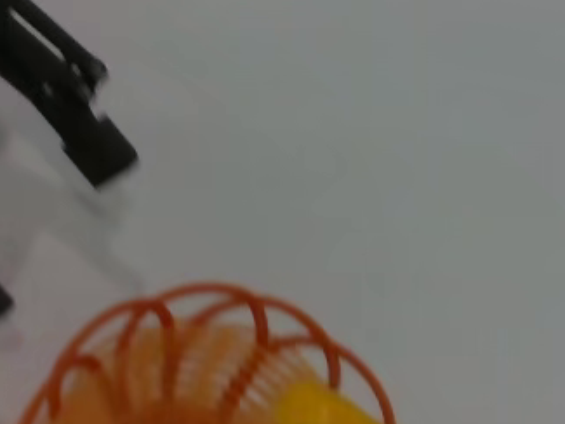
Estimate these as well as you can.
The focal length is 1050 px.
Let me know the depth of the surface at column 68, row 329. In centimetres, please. Roughly 32.7 centimetres
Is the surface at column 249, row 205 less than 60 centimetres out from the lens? Yes
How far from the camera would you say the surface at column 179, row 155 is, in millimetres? Roughly 380 millimetres
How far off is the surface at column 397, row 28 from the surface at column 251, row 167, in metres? Roughly 0.116 metres
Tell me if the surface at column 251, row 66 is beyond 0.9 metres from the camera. No
